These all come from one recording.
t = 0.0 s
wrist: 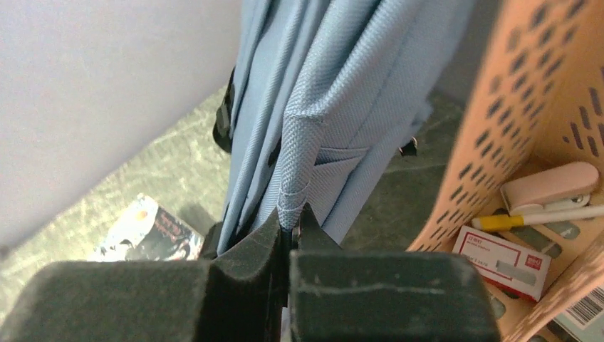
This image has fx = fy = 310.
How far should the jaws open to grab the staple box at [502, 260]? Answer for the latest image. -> Around 3.8 centimeters.
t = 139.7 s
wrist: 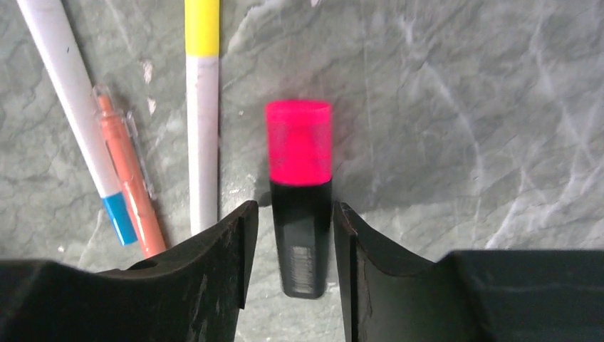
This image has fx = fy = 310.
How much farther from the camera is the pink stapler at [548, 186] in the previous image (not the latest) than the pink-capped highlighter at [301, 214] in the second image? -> 11.9 centimeters.
